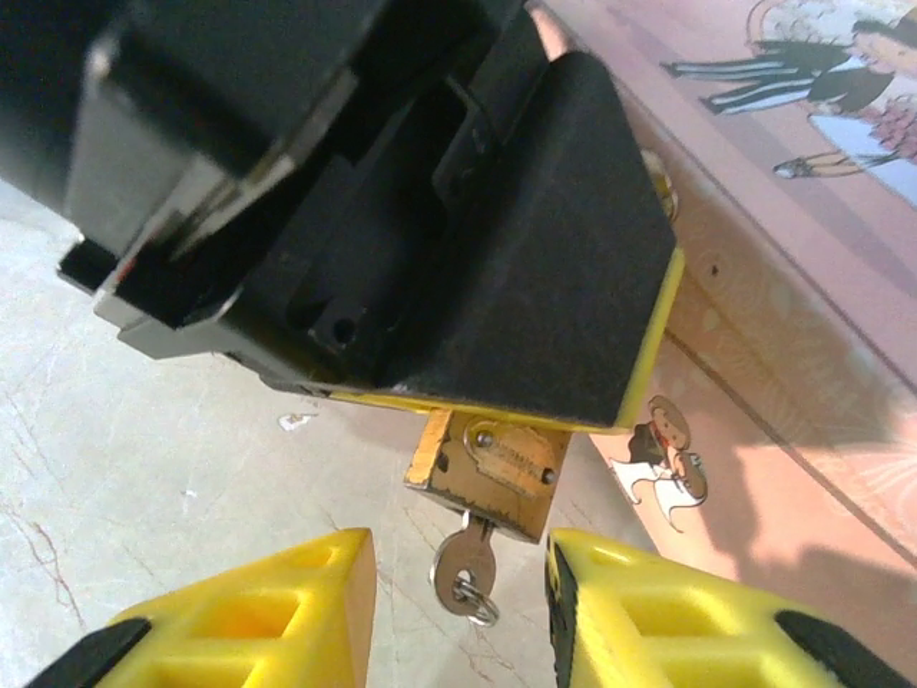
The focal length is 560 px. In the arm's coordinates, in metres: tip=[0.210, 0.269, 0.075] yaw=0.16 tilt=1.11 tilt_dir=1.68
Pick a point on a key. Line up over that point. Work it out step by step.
Key: pixel (463, 574)
Going straight down, the gripper lands at: (456, 570)
Error right in the picture ≈ 0.002 m
Error up in the picture ≈ 0.000 m
Picture right, in the arm's axes = (cos(yaw), sin(yaw)) = (cos(0.16), sin(0.16)) = (0.987, 0.159)
Picture up, in the arm's axes = (-sin(yaw), cos(yaw)) = (-0.159, 0.987)
Move = error right × picture right + error up × picture up = 0.002 × (0.987, 0.159) + 0.000 × (-0.159, 0.987) = (0.002, 0.000) m
New position = tip + move = (0.210, 0.269) + (0.002, 0.000) = (0.212, 0.269) m
Distance to move = √(0.002² + 0.000²) = 0.002 m
Lined up before the move (within 0.02 m)? 0.002 < 0.02, so yes
